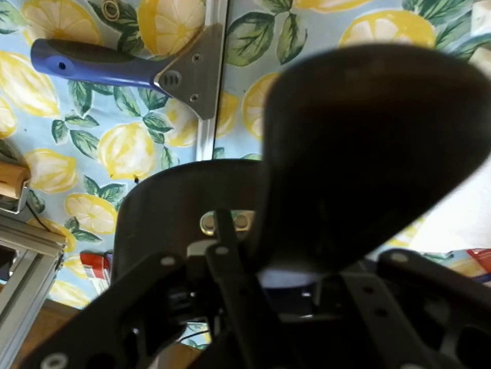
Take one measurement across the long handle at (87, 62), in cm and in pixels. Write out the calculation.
True size ≈ 11.4 cm
Edge pixels: (30, 54), (158, 72)
Apparent size = √((158 − 30)² + (72 − 54)²) = 129 px
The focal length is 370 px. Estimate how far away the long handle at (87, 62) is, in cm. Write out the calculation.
Depth = focal length × true size / apparent size = 370 × 11.4 / 129 = 32.7 cm
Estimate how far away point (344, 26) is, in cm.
30.3
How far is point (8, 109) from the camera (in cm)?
41.3
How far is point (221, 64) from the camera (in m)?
0.338
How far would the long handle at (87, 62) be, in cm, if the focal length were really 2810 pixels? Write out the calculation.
Depth = focal length × true size / apparent size = 2810 × 11.4 / 129 = 248.3 cm
